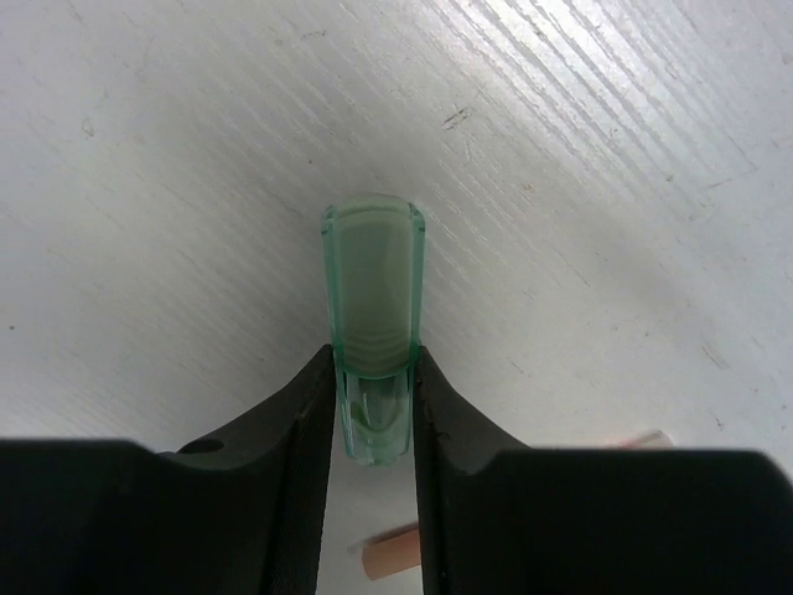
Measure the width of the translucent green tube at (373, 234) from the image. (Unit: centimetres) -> 2.5
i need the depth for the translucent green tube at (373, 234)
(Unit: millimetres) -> 130
